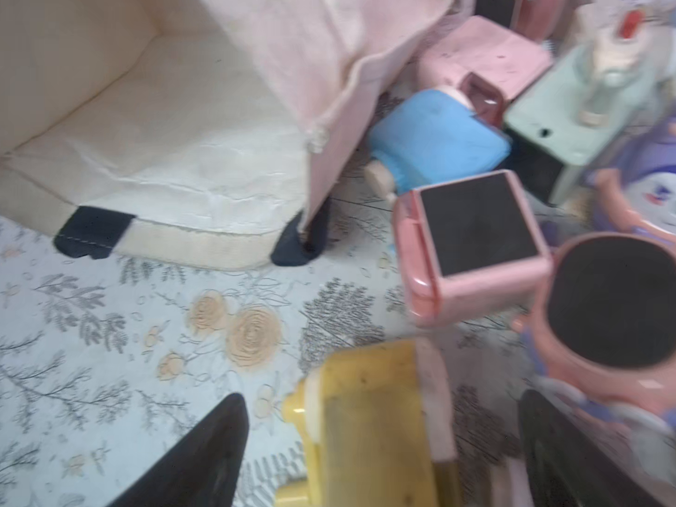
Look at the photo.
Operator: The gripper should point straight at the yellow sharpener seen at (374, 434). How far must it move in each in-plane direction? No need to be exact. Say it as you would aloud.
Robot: Left four millimetres, then down forty-seven millimetres.
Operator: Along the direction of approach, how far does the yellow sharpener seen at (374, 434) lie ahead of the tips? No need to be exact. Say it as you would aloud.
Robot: Twenty-five millimetres.
